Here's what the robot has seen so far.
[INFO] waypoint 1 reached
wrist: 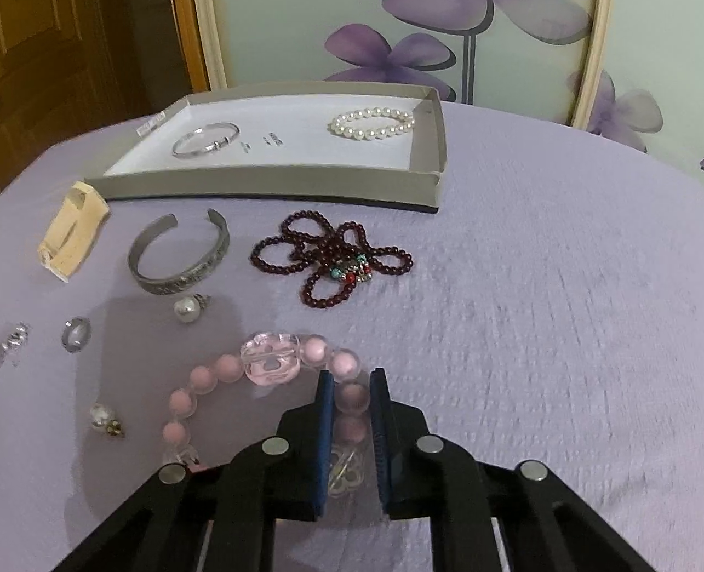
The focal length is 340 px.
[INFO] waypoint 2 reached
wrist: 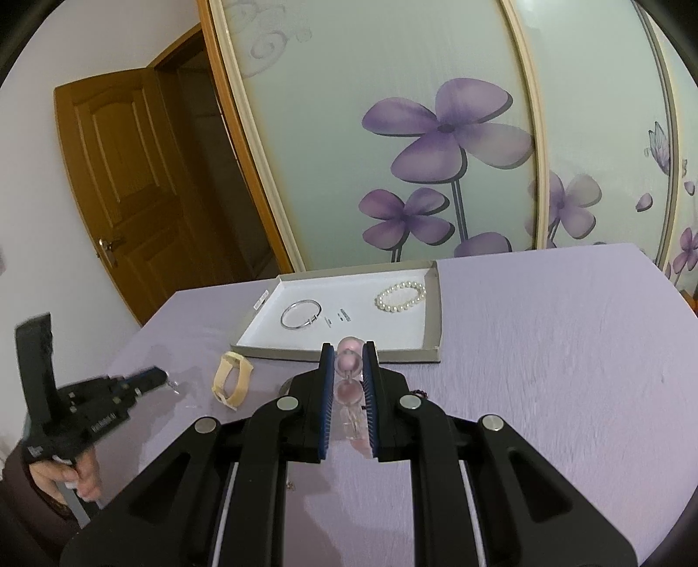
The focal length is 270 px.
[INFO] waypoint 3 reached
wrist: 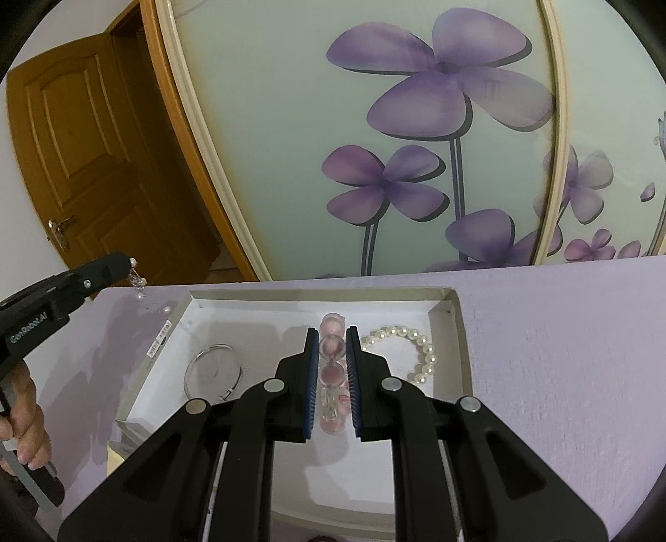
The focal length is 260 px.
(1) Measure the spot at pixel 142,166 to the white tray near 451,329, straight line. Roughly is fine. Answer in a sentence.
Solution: The estimated distance from the white tray near 451,329 to the spot at pixel 142,166 is 172 centimeters.
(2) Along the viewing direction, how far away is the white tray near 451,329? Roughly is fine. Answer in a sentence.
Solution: Seen from the camera, the white tray near 451,329 lies at a depth of 19 centimeters.
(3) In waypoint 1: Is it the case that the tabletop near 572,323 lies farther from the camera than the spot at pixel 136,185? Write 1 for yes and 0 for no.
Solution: 0
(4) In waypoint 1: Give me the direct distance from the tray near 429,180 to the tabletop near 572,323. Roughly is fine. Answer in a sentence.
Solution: The Euclidean distance from the tray near 429,180 to the tabletop near 572,323 measures 11 centimeters.
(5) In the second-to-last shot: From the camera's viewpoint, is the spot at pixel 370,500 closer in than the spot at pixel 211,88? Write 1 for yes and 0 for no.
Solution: 1
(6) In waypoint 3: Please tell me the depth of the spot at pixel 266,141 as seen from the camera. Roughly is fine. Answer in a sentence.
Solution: The spot at pixel 266,141 is at a depth of 50 centimeters.
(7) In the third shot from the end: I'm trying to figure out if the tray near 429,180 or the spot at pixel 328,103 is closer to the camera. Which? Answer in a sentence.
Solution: Of the tray near 429,180 and the spot at pixel 328,103, nearest the camera position is the tray near 429,180.
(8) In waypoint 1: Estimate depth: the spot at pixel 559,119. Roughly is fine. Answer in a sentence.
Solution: The spot at pixel 559,119 has a depth from the camera of 58 centimeters.
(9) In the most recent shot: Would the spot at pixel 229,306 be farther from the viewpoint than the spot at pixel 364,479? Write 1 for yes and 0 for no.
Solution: 1
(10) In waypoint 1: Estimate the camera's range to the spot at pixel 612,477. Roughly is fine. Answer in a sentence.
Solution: The distance between the lens and the spot at pixel 612,477 is 9 centimeters.
